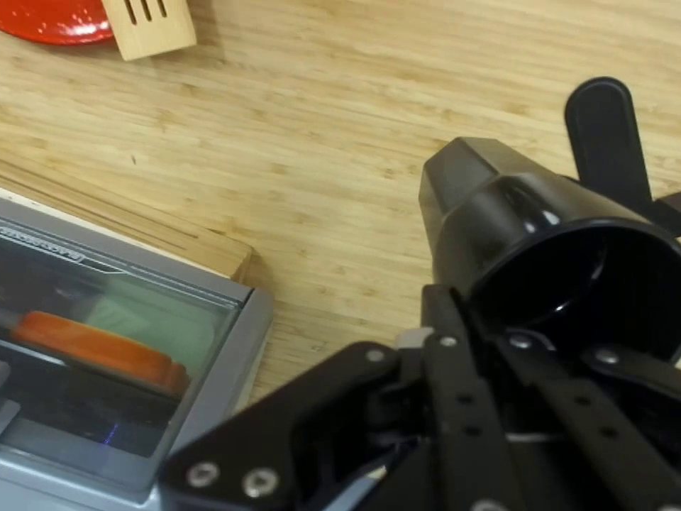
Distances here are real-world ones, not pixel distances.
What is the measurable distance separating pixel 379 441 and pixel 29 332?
11.20 inches

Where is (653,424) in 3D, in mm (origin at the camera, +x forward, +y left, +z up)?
(107, -66, -36)

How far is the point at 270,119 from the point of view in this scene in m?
0.42

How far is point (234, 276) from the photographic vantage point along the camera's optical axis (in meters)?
0.42

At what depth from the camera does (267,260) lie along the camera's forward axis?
0.48m

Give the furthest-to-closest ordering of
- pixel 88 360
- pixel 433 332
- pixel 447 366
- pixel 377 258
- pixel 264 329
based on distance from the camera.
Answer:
pixel 377 258 > pixel 264 329 > pixel 88 360 > pixel 433 332 > pixel 447 366

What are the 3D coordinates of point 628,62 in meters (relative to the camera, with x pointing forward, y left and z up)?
(0.369, -0.208, 0.140)

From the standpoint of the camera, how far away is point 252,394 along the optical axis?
0.54 m

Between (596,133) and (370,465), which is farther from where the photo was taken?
(596,133)

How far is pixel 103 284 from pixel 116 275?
1.08 inches

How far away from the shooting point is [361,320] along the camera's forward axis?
491 mm

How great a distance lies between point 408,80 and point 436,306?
0.945 ft

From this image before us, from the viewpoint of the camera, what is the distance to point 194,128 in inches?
17.16

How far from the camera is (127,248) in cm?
39.9

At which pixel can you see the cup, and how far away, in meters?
(513, 221), 0.155 meters

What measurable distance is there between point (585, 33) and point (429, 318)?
0.32 metres

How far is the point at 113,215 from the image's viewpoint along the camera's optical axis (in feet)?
1.41

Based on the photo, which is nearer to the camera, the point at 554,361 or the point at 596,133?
the point at 554,361
